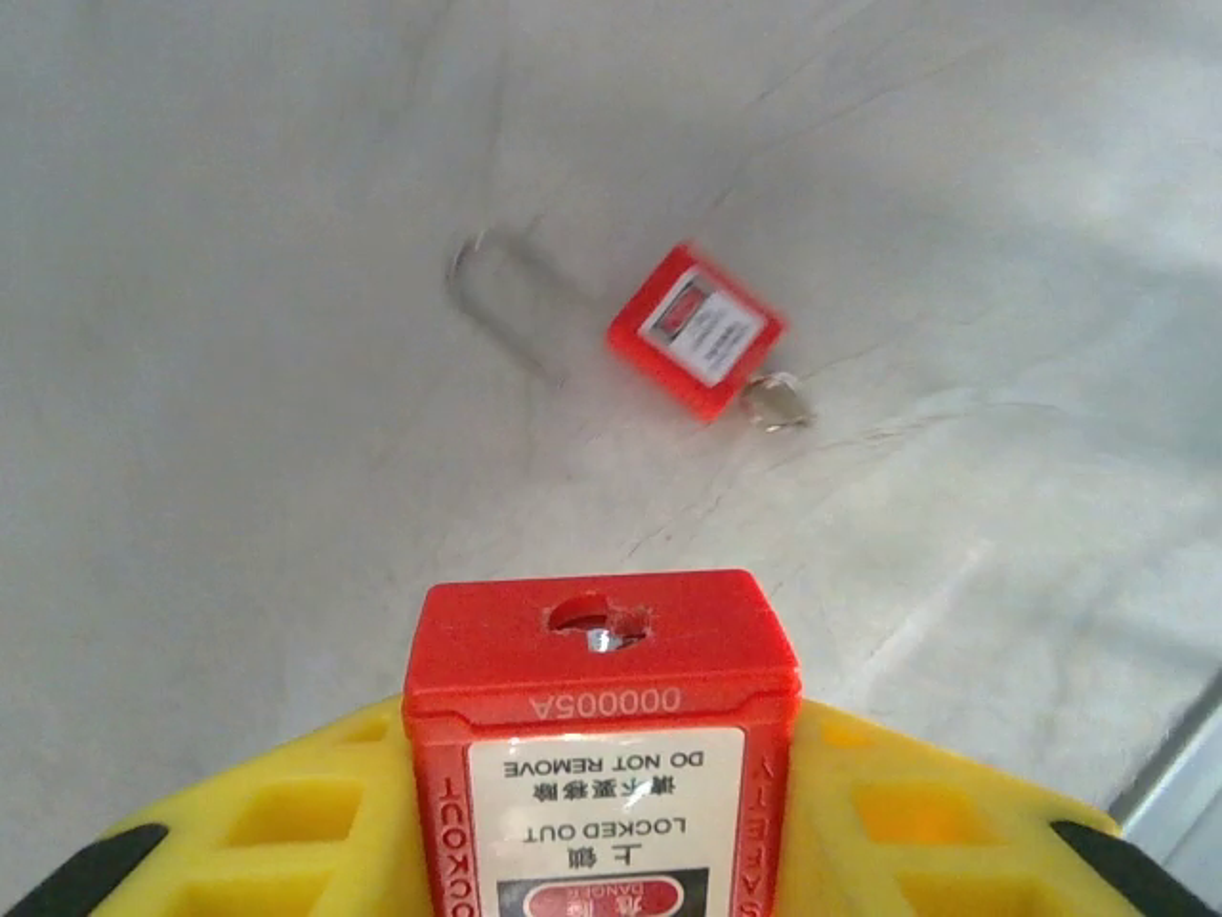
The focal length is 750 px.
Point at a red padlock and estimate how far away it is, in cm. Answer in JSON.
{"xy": [600, 721], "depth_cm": 7.2}
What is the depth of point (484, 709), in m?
0.071
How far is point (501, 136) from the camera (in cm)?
26.7
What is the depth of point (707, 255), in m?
0.267
